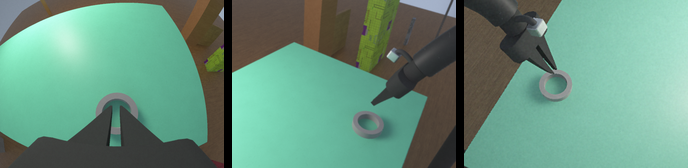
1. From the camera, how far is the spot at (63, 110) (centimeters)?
27.7 centimetres.
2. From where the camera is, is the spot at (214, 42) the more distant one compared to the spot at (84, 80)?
Yes.
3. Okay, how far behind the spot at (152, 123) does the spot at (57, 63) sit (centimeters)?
8.9 centimetres.
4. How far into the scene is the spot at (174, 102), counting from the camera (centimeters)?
26.0 centimetres.
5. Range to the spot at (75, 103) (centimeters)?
28.3 centimetres.
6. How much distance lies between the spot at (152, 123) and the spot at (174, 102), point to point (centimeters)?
9.5 centimetres.
